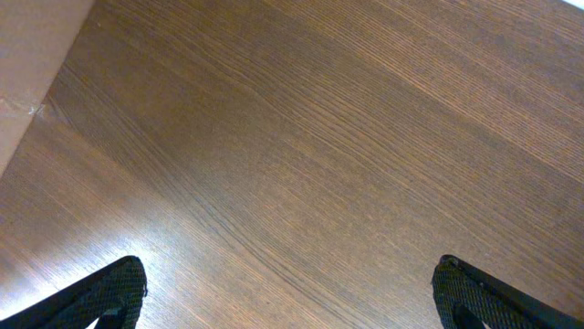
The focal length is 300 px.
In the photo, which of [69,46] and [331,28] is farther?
[69,46]

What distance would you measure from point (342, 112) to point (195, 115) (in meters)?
0.19

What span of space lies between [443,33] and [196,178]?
1.105 ft

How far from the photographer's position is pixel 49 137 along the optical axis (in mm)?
423

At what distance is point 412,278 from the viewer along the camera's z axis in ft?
1.07

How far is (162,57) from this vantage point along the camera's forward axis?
0.39 m

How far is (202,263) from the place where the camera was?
0.38 m

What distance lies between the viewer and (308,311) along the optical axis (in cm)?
34.9

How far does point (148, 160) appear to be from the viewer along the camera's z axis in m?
0.39

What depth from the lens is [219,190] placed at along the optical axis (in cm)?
37.2

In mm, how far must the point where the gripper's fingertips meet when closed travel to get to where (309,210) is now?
256

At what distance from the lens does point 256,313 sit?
0.36 metres

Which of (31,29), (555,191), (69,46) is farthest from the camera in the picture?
(69,46)

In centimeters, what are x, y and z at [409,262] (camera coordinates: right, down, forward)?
(12.9, 10.8, 32.8)

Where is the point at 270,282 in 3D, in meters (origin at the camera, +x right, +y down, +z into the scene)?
(-0.028, 0.141, 0.358)

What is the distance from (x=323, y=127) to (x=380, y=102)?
0.07m

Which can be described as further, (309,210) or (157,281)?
(157,281)

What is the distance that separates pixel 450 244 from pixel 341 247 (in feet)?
0.39

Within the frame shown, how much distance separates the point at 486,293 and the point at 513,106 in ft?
1.04

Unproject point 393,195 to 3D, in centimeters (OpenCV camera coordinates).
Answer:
(11.2, 3.3, 33.3)

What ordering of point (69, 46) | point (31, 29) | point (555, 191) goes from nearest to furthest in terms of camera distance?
point (555, 191)
point (31, 29)
point (69, 46)

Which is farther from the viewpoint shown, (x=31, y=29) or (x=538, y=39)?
(x=31, y=29)

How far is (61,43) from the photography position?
410 millimetres

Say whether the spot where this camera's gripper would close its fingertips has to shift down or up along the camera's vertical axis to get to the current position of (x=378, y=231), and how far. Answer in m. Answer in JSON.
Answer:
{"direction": "down", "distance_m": 0.041}

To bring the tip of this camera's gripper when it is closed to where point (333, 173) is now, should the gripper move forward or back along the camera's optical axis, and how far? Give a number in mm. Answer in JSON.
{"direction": "forward", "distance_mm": 251}

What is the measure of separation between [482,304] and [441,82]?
30.5cm

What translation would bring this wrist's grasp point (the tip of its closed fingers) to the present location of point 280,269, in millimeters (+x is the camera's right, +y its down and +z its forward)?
(-15, 90, 261)
